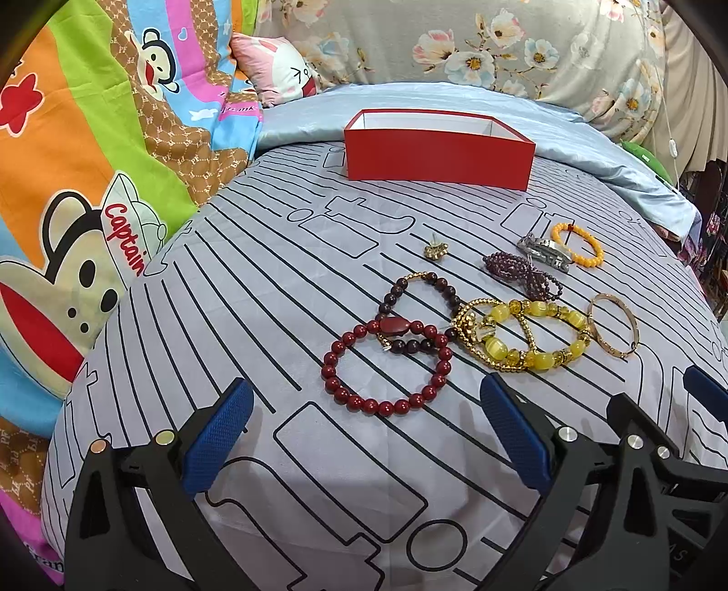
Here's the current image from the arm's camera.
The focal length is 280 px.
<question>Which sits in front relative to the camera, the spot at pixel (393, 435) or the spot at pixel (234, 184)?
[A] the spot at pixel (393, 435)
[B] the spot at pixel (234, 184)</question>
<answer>A</answer>
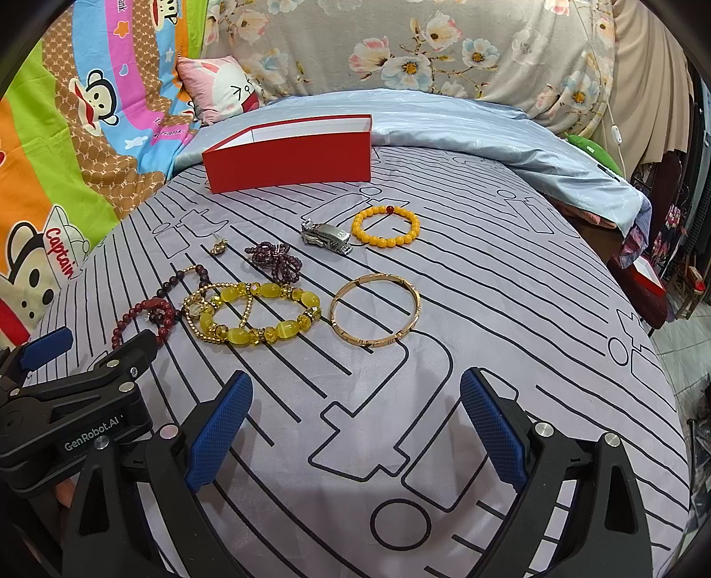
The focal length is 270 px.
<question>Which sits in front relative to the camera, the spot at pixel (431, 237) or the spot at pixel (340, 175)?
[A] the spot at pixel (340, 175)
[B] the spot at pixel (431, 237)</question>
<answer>B</answer>
